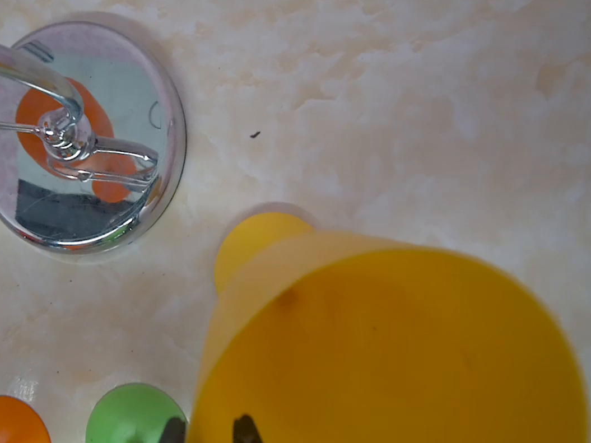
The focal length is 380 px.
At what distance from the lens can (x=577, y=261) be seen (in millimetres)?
270

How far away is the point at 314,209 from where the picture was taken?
0.831 ft

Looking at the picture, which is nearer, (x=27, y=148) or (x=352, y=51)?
(x=27, y=148)

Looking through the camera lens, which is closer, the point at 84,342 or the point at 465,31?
the point at 84,342

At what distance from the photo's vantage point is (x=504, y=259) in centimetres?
26.6

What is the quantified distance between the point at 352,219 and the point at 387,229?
0.89 inches

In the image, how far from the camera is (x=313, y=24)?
0.256 meters

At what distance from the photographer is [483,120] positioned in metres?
0.266

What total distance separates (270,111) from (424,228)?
11.9cm

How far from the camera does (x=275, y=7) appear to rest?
253 millimetres

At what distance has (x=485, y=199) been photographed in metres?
0.265

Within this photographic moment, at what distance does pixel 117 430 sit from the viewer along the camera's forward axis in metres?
0.233

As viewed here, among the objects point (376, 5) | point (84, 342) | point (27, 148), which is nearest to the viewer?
point (27, 148)

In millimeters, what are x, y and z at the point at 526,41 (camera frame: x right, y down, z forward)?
(134, -102, 269)

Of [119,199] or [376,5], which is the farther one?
[376,5]

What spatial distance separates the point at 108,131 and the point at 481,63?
9.27 inches

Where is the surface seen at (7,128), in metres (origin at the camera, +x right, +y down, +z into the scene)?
(-0.182, -0.056, 0.205)

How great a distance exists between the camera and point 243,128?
0.818 ft

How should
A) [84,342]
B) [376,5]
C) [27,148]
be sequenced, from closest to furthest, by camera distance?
[27,148]
[84,342]
[376,5]

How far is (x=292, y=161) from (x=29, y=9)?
214mm

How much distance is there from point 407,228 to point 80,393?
0.794 feet

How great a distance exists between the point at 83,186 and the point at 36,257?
0.067 meters

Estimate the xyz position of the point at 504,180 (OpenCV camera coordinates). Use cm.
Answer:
(12.2, -2.3, 26.7)
